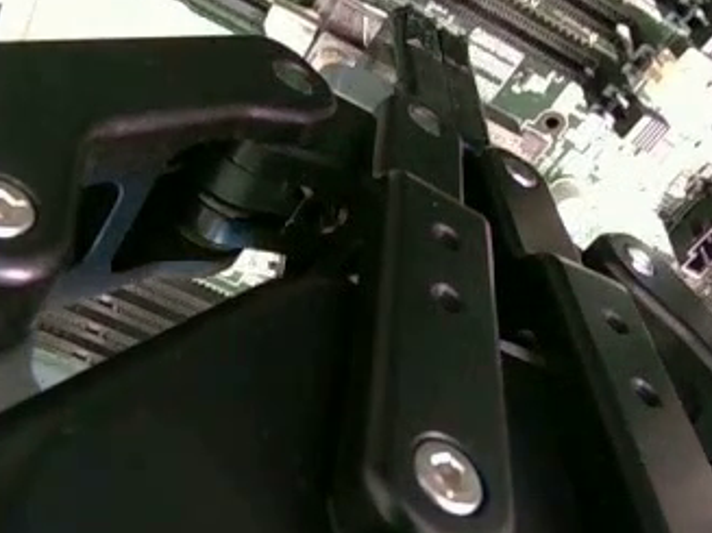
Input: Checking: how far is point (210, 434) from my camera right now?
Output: 7.1 cm
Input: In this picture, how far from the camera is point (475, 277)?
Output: 9.6 cm
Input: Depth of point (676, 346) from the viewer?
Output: 11.6 cm
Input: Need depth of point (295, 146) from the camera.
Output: 11.6 cm
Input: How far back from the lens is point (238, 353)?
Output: 7.9 cm
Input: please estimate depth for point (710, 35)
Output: 14.3 cm
